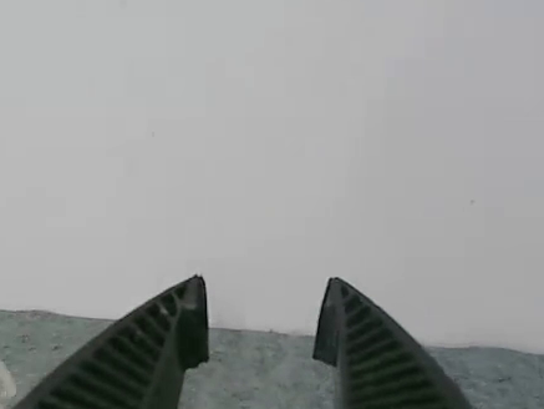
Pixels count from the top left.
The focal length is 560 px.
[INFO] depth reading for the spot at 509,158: 40.6 cm
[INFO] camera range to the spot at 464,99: 39.7 cm
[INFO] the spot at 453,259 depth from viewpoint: 44.2 cm
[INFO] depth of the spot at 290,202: 45.5 cm
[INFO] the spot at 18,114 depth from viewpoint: 47.5 cm
